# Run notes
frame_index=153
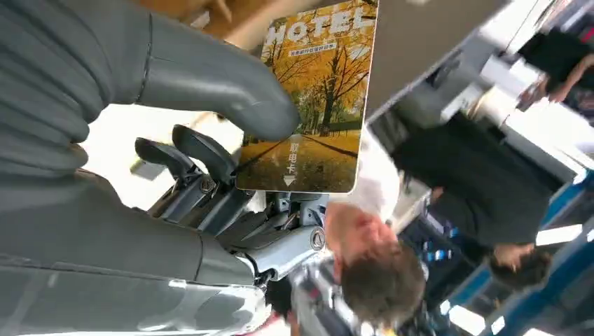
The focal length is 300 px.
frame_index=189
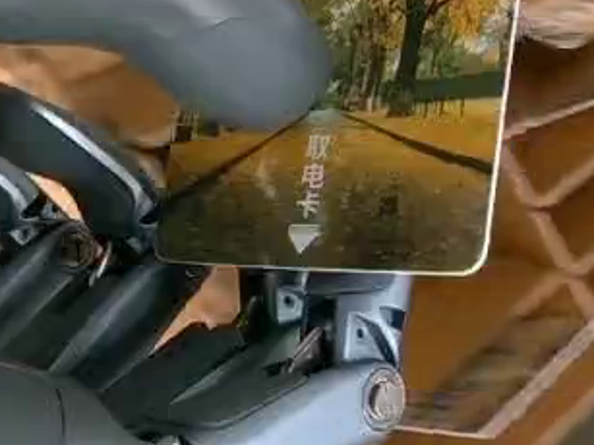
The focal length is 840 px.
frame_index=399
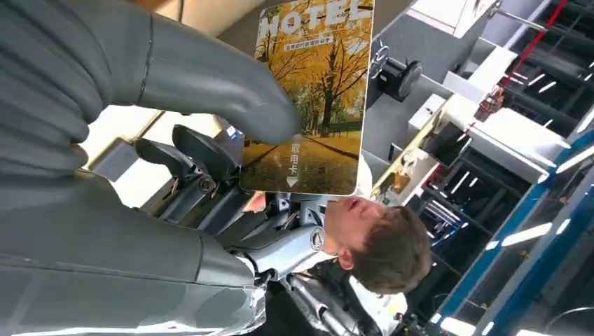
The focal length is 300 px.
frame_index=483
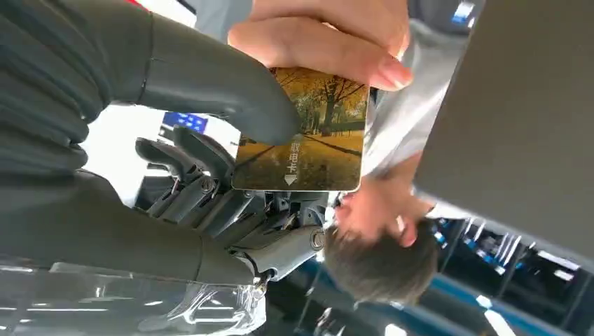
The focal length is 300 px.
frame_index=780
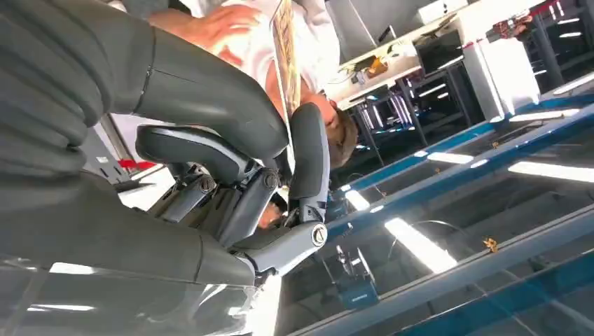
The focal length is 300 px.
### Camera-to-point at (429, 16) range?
244.1cm.

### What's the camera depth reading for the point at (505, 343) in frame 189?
25.5cm.

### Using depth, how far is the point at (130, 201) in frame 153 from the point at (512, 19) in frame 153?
73.4cm.

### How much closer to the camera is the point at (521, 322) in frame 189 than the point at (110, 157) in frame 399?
19.9cm.

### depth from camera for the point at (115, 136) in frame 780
187.4cm.

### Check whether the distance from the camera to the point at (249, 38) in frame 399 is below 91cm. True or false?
True.

